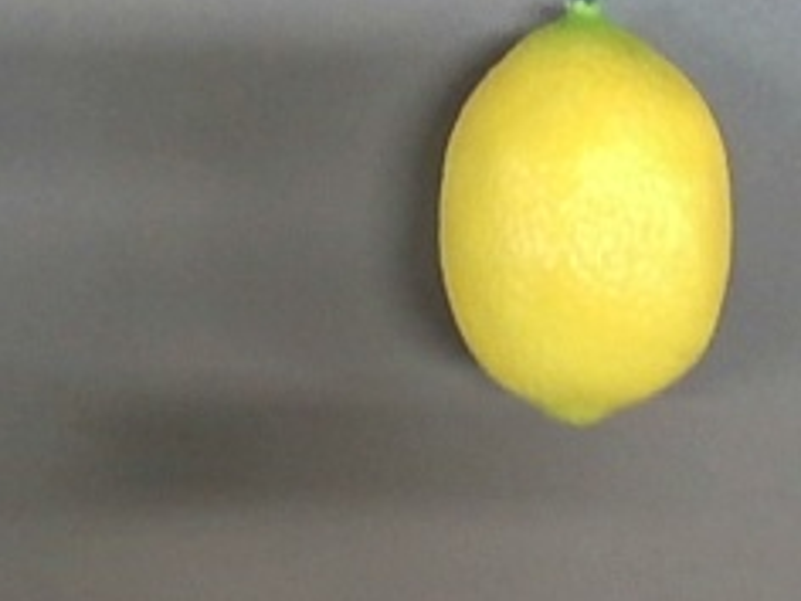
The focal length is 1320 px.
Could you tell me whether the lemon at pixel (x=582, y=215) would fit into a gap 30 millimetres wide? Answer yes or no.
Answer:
No
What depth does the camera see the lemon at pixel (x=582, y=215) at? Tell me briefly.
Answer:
The depth is 261 millimetres.
